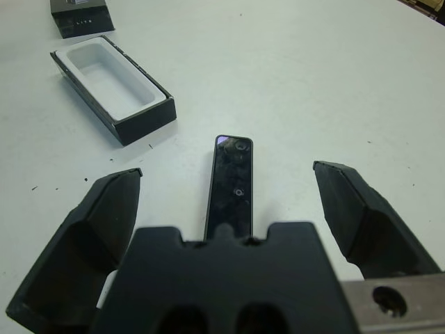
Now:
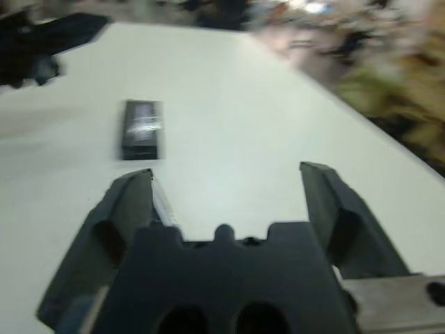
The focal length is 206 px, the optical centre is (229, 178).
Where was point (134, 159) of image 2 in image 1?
[77, 34]
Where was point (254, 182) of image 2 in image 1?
[234, 38]
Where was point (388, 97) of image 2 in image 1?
out of view
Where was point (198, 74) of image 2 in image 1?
out of view
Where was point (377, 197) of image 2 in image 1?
[380, 40]
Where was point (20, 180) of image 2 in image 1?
out of view
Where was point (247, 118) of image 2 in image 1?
out of view
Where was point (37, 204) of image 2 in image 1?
out of view
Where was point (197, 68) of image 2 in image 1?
out of view
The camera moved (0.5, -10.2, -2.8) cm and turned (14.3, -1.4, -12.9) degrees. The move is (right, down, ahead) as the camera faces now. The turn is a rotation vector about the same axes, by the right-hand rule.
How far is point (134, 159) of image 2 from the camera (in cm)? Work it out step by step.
Match in image 1: (77, 34)
Lens distortion: small
Without the rotation = (77, 34) rotated by (-14.3, 1.4, 12.9) degrees = (130, 78)
Disparity in y = 78 - 159 = -81 px
Pixels from centre = 78 - 178 = -100 px
Depth = (focal length * move down - pixels from centre * move ahead) / disparity = (206 * (-10.2) - (-100) * (-2.8)) / (-81) = (-2101.2 - 280) / (-81) = -2381.2 / (-81) = 29.4 cm
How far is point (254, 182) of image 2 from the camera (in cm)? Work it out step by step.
Match in image 1: (234, 38)
Lens distortion: small
Without the rotation = (234, 38) rotated by (-14.3, 1.4, 12.9) degrees = (260, 107)
Disparity in y = 107 - 182 = -75 px
Pixels from centre = 107 - 178 = -71 px
Depth = (focal length * move down - pixels from centre * move ahead) / disparity = (206 * (-10.2) - (-71) * (-2.8)) / (-75) = (-2101.2 - 198.8) / (-75) = -2300 / (-75) = 30.7 cm
